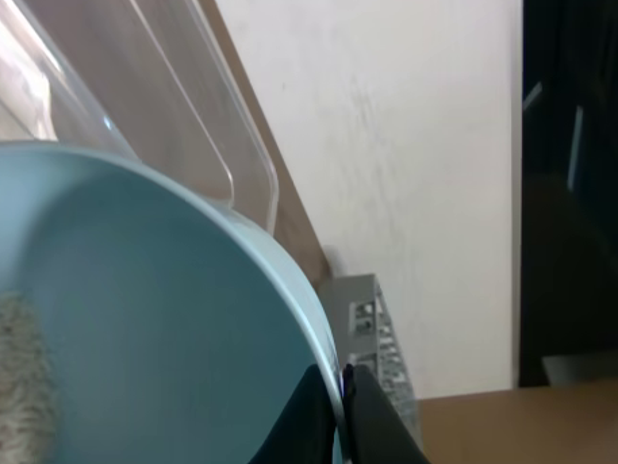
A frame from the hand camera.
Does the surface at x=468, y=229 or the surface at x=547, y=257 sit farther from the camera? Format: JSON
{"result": "surface at x=547, y=257"}

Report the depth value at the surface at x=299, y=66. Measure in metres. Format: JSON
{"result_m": 0.596}

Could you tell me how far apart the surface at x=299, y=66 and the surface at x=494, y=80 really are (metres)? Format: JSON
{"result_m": 0.271}

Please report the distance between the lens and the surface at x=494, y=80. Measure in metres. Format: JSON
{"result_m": 0.594}

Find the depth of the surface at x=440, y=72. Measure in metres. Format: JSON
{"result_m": 0.589}

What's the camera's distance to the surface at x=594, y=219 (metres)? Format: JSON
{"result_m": 1.043}

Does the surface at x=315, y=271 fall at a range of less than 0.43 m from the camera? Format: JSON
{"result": false}

